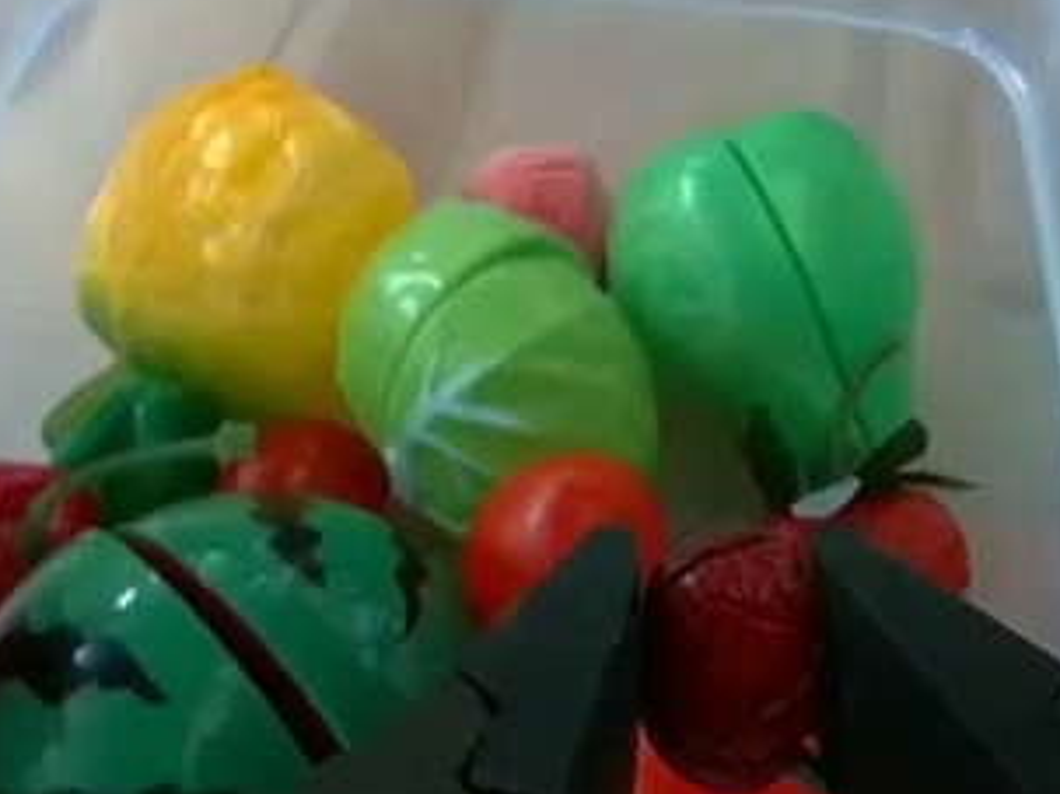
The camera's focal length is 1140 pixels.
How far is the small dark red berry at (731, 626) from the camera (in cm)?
9.2
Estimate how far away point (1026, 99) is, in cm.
25.0
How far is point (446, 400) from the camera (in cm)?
14.5
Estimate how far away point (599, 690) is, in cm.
7.2
